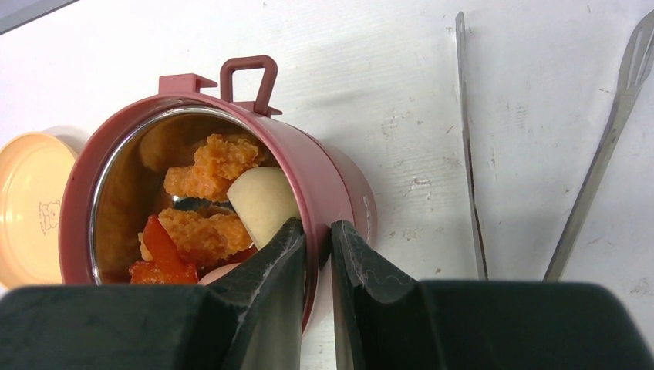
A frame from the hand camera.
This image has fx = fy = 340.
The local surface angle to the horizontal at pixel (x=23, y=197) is 9 degrees.
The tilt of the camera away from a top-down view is 19 degrees.
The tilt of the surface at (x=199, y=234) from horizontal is 18 degrees.
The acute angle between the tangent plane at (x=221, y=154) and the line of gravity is 54 degrees.
